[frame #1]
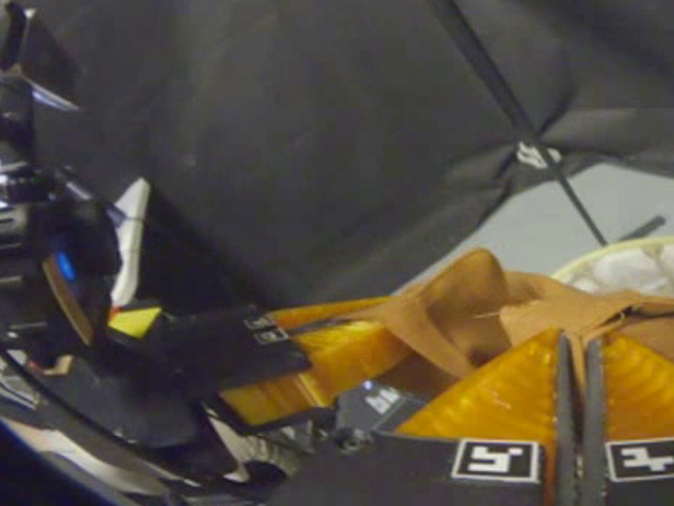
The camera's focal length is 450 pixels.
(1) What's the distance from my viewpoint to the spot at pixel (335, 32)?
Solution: 0.863 m
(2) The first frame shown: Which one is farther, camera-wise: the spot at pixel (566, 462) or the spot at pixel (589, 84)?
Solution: the spot at pixel (589, 84)
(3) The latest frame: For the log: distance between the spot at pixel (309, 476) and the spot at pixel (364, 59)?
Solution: 0.983 m
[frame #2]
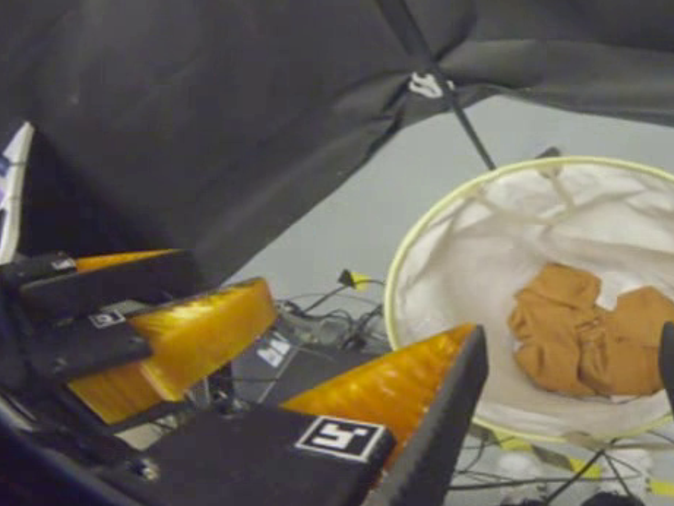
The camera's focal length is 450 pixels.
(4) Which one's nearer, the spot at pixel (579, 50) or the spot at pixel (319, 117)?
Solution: the spot at pixel (579, 50)
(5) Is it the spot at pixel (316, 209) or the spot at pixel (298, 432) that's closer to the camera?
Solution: the spot at pixel (298, 432)
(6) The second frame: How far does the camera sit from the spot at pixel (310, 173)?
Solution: 1.383 m
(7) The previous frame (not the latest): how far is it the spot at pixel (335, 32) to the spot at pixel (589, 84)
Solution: 0.606 m
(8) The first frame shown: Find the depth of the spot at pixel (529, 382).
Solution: 0.109 m
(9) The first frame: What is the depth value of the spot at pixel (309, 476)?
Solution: 0.079 m
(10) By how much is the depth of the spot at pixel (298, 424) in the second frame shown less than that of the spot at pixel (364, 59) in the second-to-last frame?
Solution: 0.805 m
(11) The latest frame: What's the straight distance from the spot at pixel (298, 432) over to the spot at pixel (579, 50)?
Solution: 0.981 m
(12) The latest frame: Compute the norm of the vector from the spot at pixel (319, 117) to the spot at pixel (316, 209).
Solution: 0.368 m
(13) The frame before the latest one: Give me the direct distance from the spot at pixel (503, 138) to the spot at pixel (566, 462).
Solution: 1.076 m
